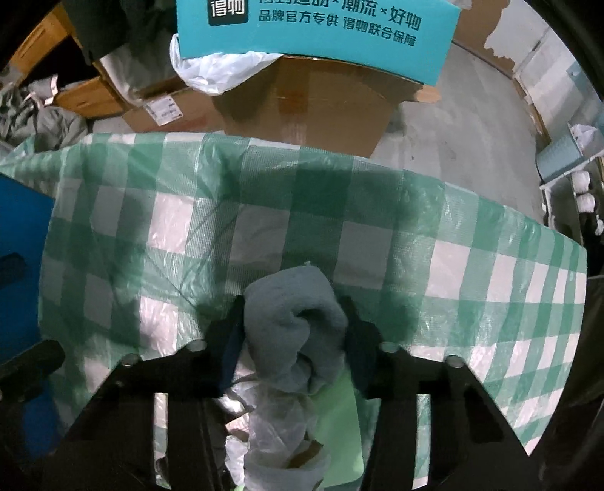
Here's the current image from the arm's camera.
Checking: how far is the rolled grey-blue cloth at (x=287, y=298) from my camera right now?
9 cm.
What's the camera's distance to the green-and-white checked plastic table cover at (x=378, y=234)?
12 cm.
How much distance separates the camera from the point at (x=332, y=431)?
12 cm.
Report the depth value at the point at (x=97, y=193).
13 cm.
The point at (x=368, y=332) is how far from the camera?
9 cm.
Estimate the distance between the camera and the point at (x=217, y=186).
13 cm.
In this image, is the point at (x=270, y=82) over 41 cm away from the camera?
No.
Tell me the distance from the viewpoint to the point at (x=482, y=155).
54 cm.
